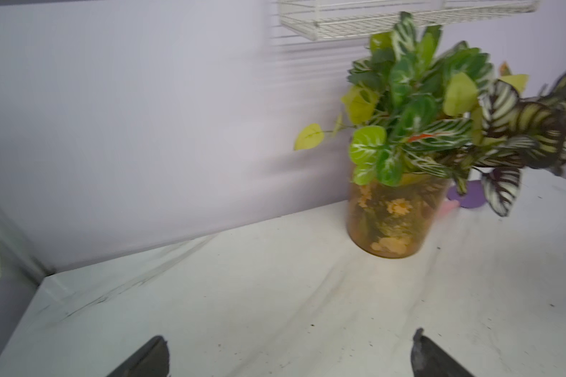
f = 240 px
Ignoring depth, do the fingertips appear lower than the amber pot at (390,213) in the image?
Yes.
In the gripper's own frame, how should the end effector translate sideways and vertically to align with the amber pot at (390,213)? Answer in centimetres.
Move 14.9 cm to the right and 7.9 cm down.
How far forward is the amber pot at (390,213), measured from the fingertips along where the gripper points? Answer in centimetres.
About 26.6 cm.
